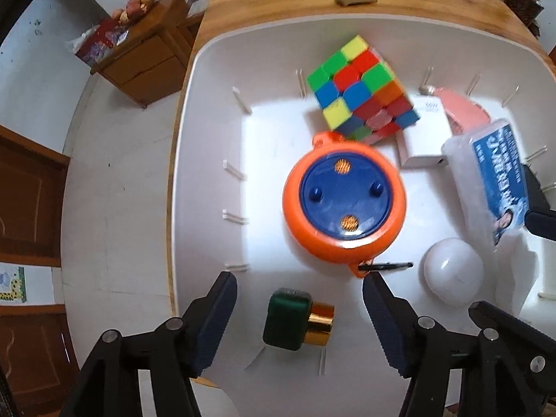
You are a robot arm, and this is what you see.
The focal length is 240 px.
- distance between the orange round case at (344,204) and the green-and-gold block at (297,324): 7.8 cm.
- the orange round case at (344,204) physical width: 7.2 cm.
- the white bin at (204,119) / the colour cube at (361,92) distance: 10.1 cm.
